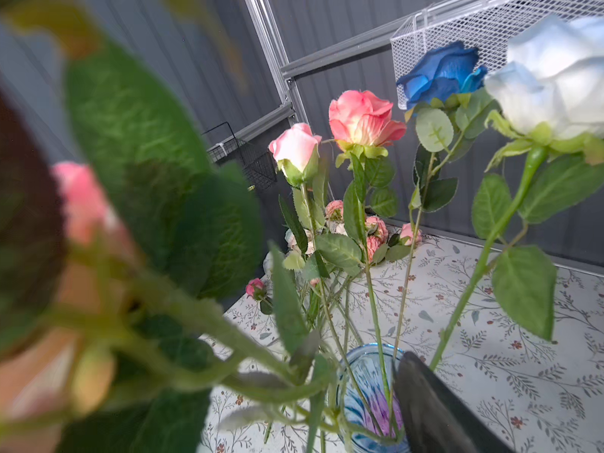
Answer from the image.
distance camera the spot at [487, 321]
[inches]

~18.5 in.

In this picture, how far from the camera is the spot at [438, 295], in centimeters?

~54.3 cm.

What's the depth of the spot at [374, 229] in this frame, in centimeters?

~69.4 cm.

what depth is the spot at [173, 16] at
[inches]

~22.7 in.

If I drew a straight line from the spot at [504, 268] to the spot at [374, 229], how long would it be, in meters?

~0.542 m.

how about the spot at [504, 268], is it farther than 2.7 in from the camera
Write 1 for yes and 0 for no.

1

